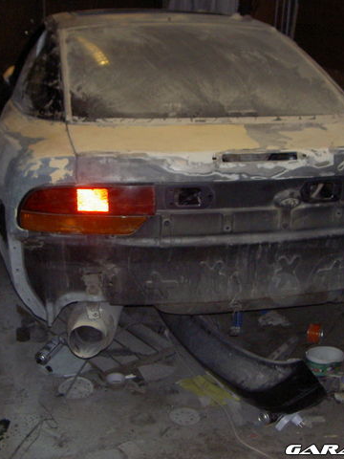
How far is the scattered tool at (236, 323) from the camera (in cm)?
318.1
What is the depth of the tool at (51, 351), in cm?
290.9
